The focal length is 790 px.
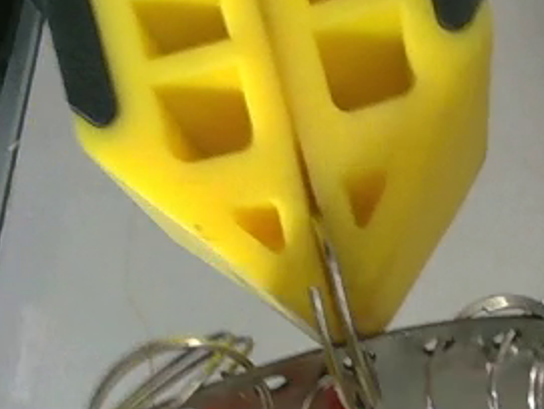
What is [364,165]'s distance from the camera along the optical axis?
8.8 centimetres

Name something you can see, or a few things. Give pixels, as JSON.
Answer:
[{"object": "keyring", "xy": [474, 351]}]

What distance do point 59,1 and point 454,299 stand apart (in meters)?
0.243

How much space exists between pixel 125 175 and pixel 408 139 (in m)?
0.033

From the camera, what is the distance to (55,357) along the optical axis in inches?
11.79

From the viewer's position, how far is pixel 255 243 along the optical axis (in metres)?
0.089

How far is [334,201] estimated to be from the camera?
8.8cm

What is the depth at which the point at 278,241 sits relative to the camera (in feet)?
0.298

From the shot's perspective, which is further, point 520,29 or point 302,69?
point 520,29

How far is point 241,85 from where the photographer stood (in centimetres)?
9.1

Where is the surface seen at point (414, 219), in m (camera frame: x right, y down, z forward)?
(0.016, 0.002, 0.091)

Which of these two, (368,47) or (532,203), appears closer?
(368,47)

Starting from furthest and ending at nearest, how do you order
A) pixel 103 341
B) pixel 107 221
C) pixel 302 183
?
pixel 107 221
pixel 103 341
pixel 302 183

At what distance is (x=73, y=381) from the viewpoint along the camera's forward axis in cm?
29.4

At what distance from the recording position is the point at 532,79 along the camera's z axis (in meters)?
0.366

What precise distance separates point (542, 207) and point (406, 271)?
0.254 metres

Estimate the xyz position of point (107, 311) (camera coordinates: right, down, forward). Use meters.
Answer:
(-0.063, 0.041, 0.308)

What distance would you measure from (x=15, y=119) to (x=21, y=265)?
0.076 m
